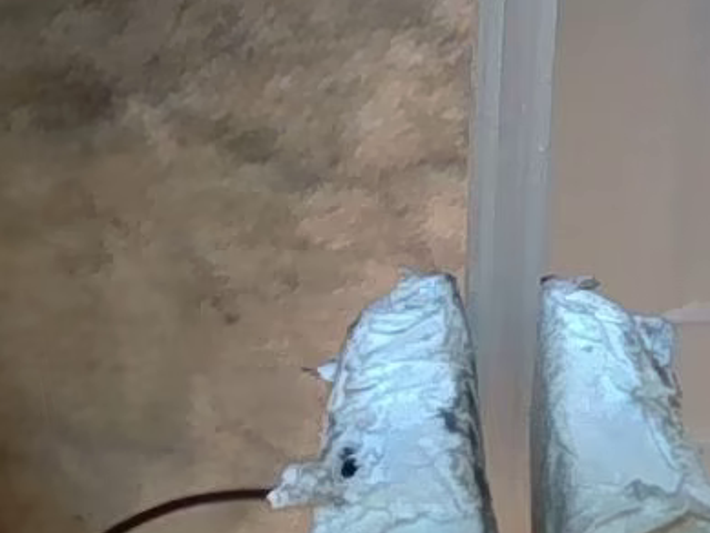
Q: please estimate depth for the spot at (146, 292)
(in cm) Digits only.
A: 45.7
Q: camera to the spot at (145, 473) distance pls
(in cm) Digits only.
A: 55.1
Q: Is the spot at (355, 232) nearer to the camera than the spot at (267, 19), or the other way round?
A: spot at (267, 19)
Q: So how far is the spot at (333, 176) from the spot at (146, 292), in cm? Digits only.
A: 10.2
